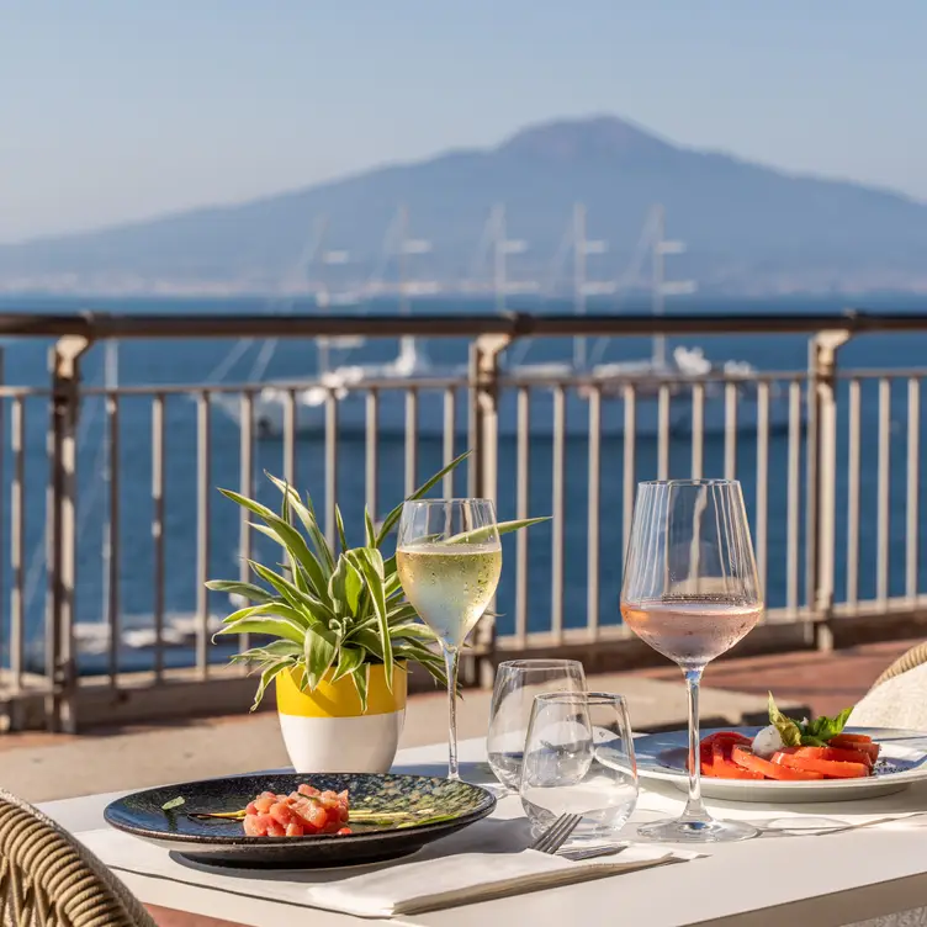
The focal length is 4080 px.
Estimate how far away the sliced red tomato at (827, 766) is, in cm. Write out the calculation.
Edges: (772, 756), (868, 775)
Real size ≈ 7.0 cm
Size in the image = √((868 - 772)² + (775 - 756)²) = 98 px
Depth = focal length · real size / size in the image = 4080 · 7.0 / 98 = 291.4 cm
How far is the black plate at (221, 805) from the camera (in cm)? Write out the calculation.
Edges: (103, 812), (492, 812)
Real size ≈ 27.0 cm
Size in the image = 492 - 103 = 389 px
Depth = focal length · real size / size in the image = 4080 · 27.0 / 389 = 283.2 cm
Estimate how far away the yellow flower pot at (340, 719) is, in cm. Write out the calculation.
Edges: (278, 718), (404, 718)
Real size ≈ 9.4 cm
Size in the image = 404 - 278 = 126 px
Depth = focal length · real size / size in the image = 4080 · 9.4 / 126 = 304.4 cm
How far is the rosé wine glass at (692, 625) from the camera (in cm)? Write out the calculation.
Edges: (692, 479), (692, 841)
Real size ≈ 24.7 cm
Size in the image = 841 - 479 = 362 px
Depth = focal length · real size / size in the image = 4080 · 24.7 / 362 = 278.4 cm
